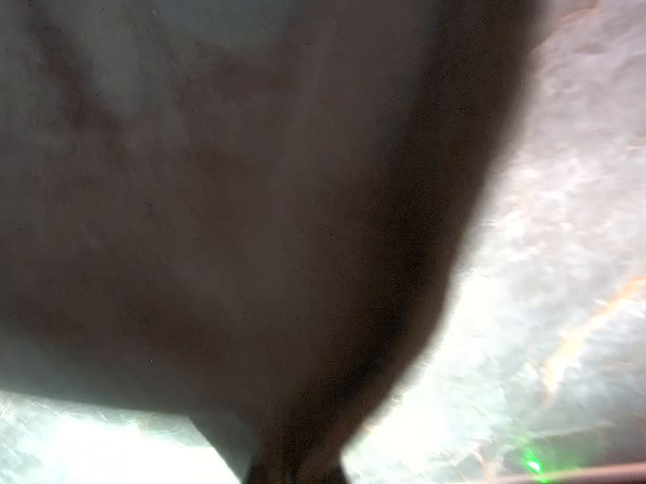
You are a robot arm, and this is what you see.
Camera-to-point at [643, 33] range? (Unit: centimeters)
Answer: Approx. 14.6 cm.
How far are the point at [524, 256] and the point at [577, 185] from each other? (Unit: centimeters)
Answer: Approx. 3.7 cm.
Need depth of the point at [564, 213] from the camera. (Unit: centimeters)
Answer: Approx. 16.8 cm.
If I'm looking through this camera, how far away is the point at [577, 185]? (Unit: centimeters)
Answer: Approx. 16.4 cm.
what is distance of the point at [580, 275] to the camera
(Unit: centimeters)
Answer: Approx. 17.6 cm.
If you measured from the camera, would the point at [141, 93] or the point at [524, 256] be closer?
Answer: The point at [141, 93].
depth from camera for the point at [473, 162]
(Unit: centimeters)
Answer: Approx. 16.2 cm.
